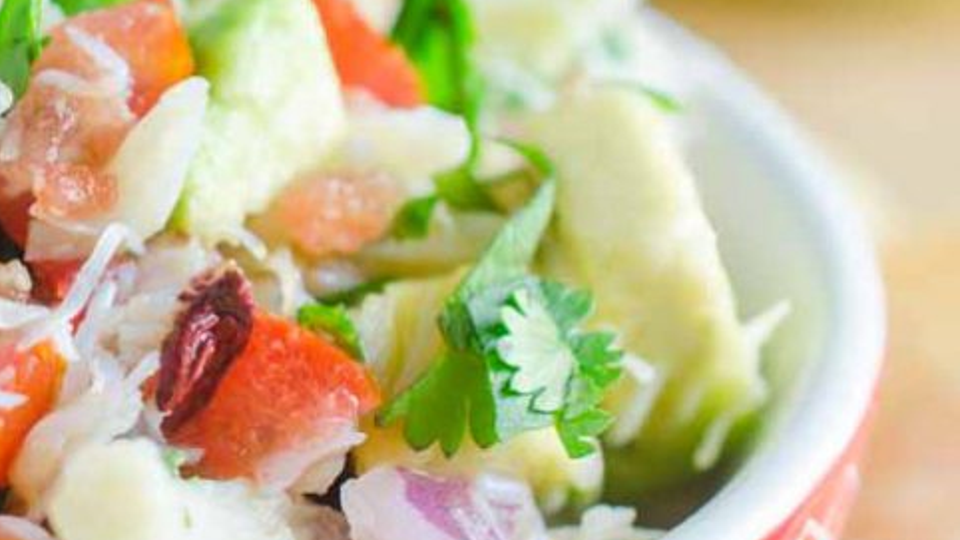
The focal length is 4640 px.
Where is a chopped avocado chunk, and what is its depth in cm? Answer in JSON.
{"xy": [652, 281], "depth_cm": 29.3}
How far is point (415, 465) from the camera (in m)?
0.283
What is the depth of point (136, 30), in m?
0.292
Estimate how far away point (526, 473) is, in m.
0.285
